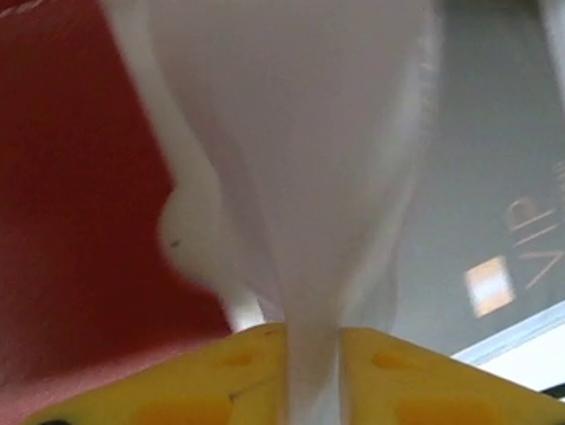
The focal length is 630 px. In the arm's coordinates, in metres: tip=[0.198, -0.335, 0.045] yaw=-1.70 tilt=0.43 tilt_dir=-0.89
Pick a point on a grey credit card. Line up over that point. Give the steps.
Grey credit card: pixel (524, 139)
Spot straight below the gripper: (296, 328)
Gap right in the picture ≈ 0.056 m
Gap up in the picture ≈ 0.024 m
Picture right, in the arm's axes = (cos(yaw), sin(yaw)) = (cos(-1.70), sin(-1.70)) = (-0.129, -0.992)
Picture up, in the arm's axes = (-sin(yaw), cos(yaw)) = (0.992, -0.129)
Move = gap right · picture right + gap up · picture up = 0.056 · (-0.129, -0.992) + 0.024 · (0.992, -0.129) = (0.017, -0.059) m
Goal = tip + move = (0.198, -0.335) + (0.017, -0.059) = (0.215, -0.394) m
Distance to move = √(0.017² + (-0.059)²) = 0.061 m
Lined up before moving (within 0.02 m)? 0.061 ≥ 0.02, so no
